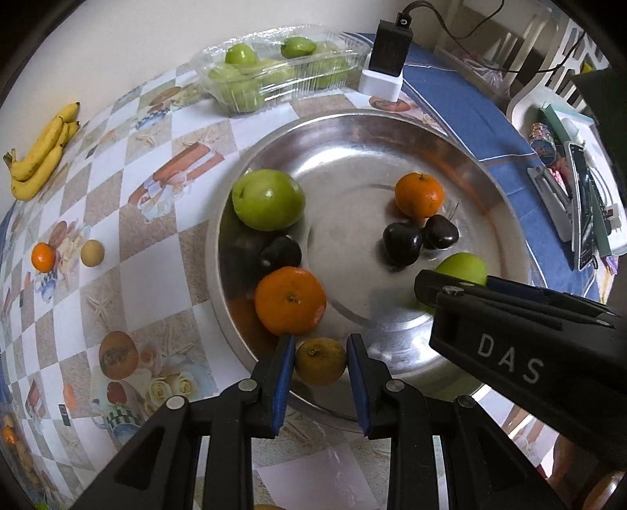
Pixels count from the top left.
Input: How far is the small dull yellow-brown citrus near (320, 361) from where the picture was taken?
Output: About 10.8 centimetres from the camera.
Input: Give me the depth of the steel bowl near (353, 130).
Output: 17.3 centimetres from the camera.
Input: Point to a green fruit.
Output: (269, 199)
